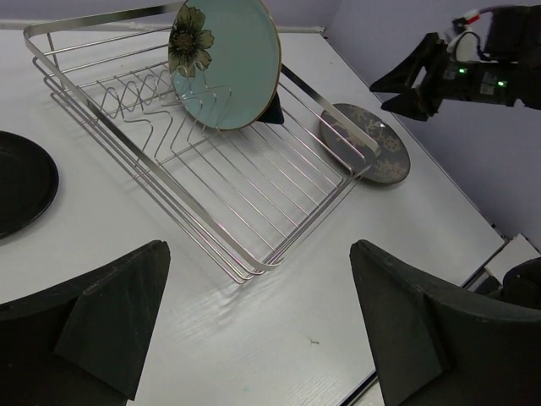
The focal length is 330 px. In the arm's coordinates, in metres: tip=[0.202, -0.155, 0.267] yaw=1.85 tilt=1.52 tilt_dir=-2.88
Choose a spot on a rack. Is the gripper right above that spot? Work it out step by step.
Rack: at (248, 190)
Spot straight below the gripper: (179, 359)
Offset right in the picture ~ 0.066 m
Offset up in the picture ~ 0.246 m
Picture right, in the arm's axes = (cos(yaw), sin(yaw)) = (cos(1.85), sin(1.85)) = (-0.276, 0.961)
Picture up, in the arm's axes = (-sin(yaw), cos(yaw)) = (-0.961, -0.276)
Move = offset right * picture right + offset up * picture up = 0.066 * (-0.276, 0.961) + 0.246 * (-0.961, -0.276) = (-0.255, -0.004) m
Goal = tip + move = (0.202, -0.155) + (-0.255, -0.004) = (-0.053, -0.159) m
Distance to move = sqrt((-0.255)**2 + (-0.004)**2) = 0.255 m
Lined up (within 0.02 m)? 0.255 >= 0.02, so no
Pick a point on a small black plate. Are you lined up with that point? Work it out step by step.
Small black plate: at (29, 172)
Spot straight below the gripper: (179, 359)
Offset right in the picture ~ -0.210 m
Offset up in the picture ~ 0.188 m
Picture right, in the arm's axes = (cos(yaw), sin(yaw)) = (cos(1.85), sin(1.85)) = (-0.276, 0.961)
Picture up, in the arm's axes = (-sin(yaw), cos(yaw)) = (-0.961, -0.276)
Move = offset right * picture right + offset up * picture up = -0.210 * (-0.276, 0.961) + 0.188 * (-0.961, -0.276) = (-0.123, -0.254) m
Goal = tip + move = (0.202, -0.155) + (-0.123, -0.254) = (0.079, -0.409) m
Distance to move = sqrt((-0.123)**2 + (-0.254)**2) = 0.282 m
Lined up (within 0.02 m)? 0.282 >= 0.02, so no
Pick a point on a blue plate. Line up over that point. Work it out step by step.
Blue plate: at (224, 42)
Spot straight below the gripper: (179, 359)
Offset right in the picture ~ -0.019 m (measured parallel to the ground, though from here the point appears right of the landing spot)
Offset up in the picture ~ 0.405 m
Picture right, in the arm's axes = (cos(yaw), sin(yaw)) = (cos(1.85), sin(1.85)) = (-0.276, 0.961)
Picture up, in the arm's axes = (-sin(yaw), cos(yaw)) = (-0.961, -0.276)
Move = offset right * picture right + offset up * picture up = -0.019 * (-0.276, 0.961) + 0.405 * (-0.961, -0.276) = (-0.384, -0.130) m
Goal = tip + move = (0.202, -0.155) + (-0.384, -0.130) = (-0.182, -0.285) m
Distance to move = sqrt((-0.384)**2 + (-0.130)**2) = 0.405 m
Already lined up (within 0.02 m)? 0.405 >= 0.02, so no
